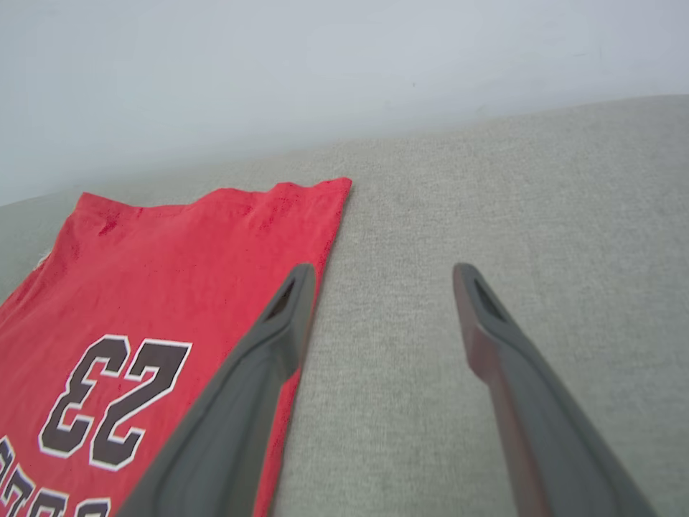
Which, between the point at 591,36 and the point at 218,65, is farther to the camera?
the point at 218,65

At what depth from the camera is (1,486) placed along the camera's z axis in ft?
0.79

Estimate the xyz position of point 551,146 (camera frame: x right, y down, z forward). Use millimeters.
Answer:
(176, -96, 281)

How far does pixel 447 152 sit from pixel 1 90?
0.67m

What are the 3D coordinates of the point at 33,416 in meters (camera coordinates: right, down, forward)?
(-0.223, 0.113, 0.263)

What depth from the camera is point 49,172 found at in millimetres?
681

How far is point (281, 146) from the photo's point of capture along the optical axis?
55.9cm

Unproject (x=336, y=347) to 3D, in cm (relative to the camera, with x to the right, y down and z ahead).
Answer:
(-0.5, 5.6, 22.4)

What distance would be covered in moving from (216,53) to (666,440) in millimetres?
568

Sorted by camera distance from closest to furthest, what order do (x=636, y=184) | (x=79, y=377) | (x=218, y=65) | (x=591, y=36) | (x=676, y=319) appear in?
(x=676, y=319)
(x=636, y=184)
(x=79, y=377)
(x=591, y=36)
(x=218, y=65)

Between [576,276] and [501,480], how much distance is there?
0.13 metres

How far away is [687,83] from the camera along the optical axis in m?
0.40

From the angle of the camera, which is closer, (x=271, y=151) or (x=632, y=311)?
(x=632, y=311)

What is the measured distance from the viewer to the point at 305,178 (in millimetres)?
343

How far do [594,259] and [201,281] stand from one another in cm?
28.6

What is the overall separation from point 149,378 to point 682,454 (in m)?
0.31

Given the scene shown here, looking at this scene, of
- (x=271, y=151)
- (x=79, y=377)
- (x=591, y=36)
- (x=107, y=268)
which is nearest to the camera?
(x=79, y=377)

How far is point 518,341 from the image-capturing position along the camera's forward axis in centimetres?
7.4

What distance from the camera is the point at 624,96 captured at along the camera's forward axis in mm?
424

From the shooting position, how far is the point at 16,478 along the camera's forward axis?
24.0 centimetres

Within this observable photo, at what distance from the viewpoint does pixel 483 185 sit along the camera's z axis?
0.889 ft

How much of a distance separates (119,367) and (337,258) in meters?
0.17

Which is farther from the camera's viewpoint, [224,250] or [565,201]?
[224,250]
